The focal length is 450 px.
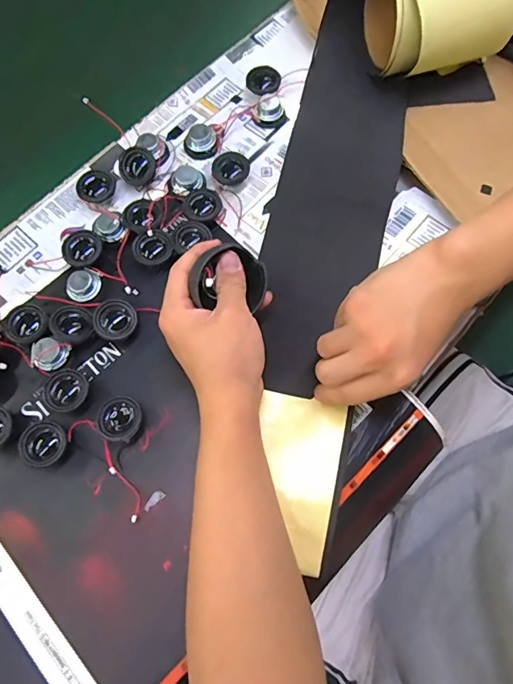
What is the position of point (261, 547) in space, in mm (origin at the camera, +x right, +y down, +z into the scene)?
(3, 136, 301)

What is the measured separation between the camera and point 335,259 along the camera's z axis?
0.417m

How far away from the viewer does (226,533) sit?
28.8 cm

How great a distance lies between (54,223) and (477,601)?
494mm

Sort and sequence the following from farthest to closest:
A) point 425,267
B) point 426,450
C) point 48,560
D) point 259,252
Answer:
1. point 259,252
2. point 426,450
3. point 48,560
4. point 425,267

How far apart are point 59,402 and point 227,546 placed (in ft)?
0.588

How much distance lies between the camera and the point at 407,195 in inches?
17.48

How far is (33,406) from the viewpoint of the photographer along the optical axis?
14.95 inches

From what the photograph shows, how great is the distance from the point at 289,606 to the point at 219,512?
77 millimetres

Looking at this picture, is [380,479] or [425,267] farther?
[380,479]

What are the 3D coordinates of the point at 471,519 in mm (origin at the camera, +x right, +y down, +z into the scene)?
(214, 176, 452)

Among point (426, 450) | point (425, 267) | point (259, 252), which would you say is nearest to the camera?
point (425, 267)

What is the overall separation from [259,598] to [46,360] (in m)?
0.247

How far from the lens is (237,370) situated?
31.8cm

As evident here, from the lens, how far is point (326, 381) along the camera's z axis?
33.7 cm

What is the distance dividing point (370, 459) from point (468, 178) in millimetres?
289

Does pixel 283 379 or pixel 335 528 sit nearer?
pixel 335 528

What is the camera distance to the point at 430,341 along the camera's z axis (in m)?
0.313

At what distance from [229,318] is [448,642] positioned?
299 millimetres

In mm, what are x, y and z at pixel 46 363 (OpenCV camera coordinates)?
(-175, 18, 378)

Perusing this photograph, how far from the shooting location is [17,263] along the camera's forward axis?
421mm

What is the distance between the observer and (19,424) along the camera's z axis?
0.371 metres
